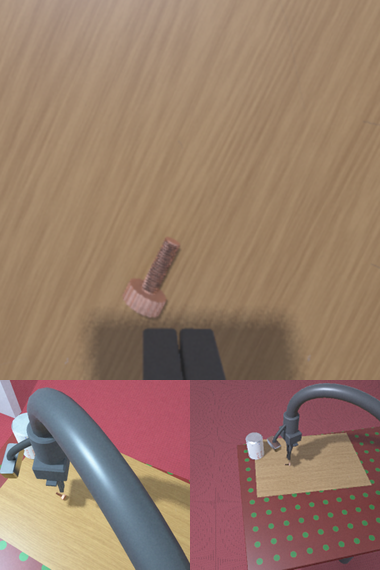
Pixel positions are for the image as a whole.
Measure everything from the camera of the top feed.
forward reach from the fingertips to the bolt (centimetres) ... 3
